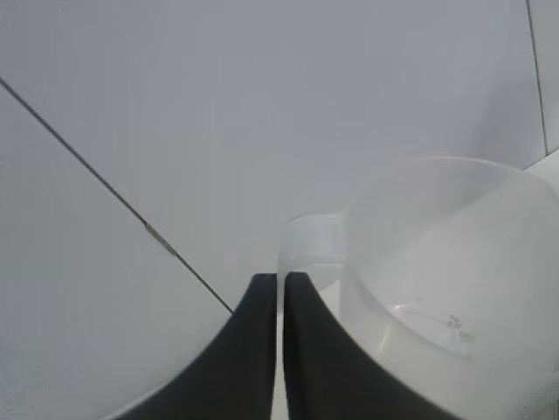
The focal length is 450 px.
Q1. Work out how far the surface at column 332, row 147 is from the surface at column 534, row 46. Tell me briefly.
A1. Estimated: 21.6 cm.

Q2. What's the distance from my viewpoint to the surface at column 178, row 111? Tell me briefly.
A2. That's 33.7 cm.

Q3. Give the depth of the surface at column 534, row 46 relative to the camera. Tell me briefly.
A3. That's 43.0 cm.

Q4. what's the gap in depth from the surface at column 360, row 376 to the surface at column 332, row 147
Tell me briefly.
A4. About 33.4 cm.

